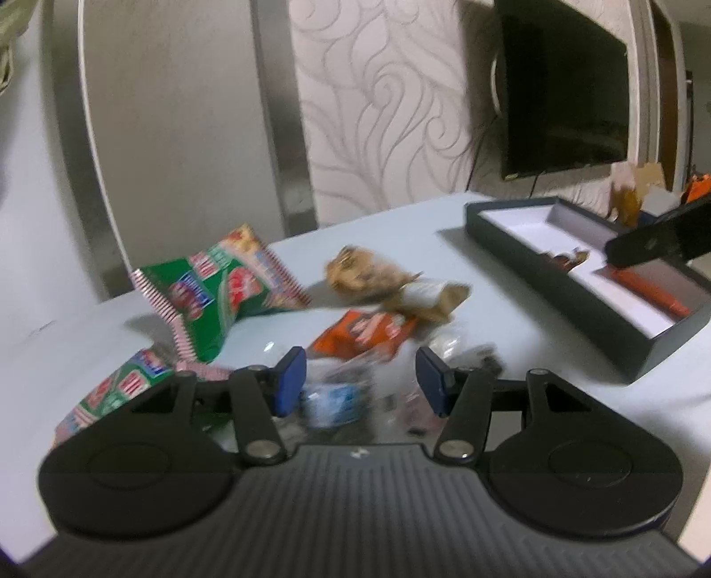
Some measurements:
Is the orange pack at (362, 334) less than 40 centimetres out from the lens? Yep.
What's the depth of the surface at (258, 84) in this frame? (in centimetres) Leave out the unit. 43.0
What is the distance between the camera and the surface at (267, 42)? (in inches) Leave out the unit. 15.6
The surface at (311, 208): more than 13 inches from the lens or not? Yep.
